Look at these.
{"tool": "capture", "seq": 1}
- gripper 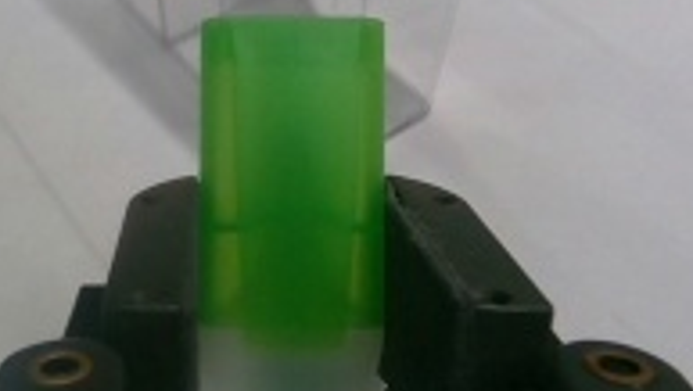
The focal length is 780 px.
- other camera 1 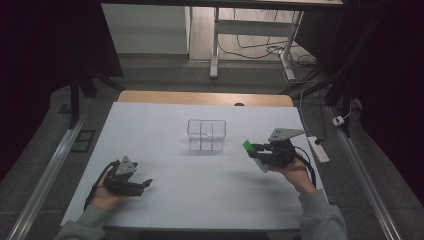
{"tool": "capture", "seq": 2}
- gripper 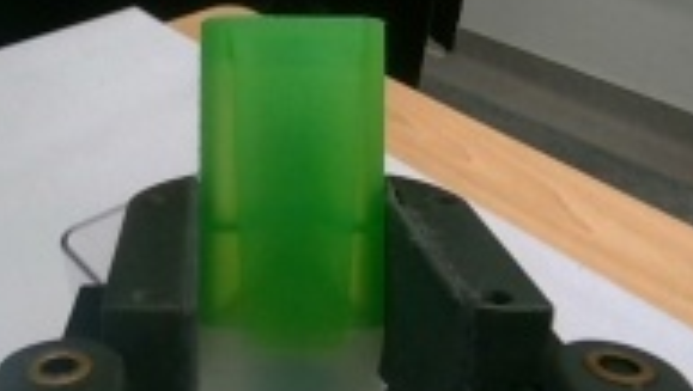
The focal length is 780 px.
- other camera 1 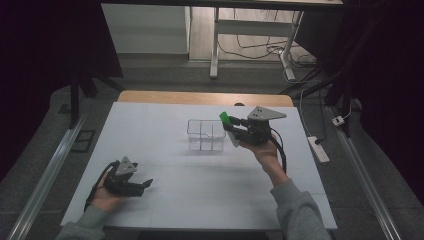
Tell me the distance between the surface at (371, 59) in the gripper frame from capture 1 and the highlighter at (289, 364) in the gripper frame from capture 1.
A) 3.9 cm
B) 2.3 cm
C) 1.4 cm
A

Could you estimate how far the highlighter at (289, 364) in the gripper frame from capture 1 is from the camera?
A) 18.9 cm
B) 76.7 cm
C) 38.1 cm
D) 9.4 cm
D

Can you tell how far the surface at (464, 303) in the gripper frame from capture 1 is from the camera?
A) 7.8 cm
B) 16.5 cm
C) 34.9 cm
A

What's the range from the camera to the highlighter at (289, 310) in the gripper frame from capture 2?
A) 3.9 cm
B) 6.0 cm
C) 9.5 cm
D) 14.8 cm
C

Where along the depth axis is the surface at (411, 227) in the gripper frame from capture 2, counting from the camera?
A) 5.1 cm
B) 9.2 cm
B

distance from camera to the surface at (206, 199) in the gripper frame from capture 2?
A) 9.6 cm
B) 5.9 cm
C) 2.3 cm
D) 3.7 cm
A

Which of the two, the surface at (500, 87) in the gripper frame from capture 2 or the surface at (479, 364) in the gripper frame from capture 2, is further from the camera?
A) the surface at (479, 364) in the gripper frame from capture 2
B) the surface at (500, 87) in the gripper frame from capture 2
B

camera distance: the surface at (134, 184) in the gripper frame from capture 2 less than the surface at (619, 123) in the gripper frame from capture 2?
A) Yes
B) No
A

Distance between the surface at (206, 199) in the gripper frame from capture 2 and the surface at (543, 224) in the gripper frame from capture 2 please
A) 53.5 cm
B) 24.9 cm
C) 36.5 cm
C

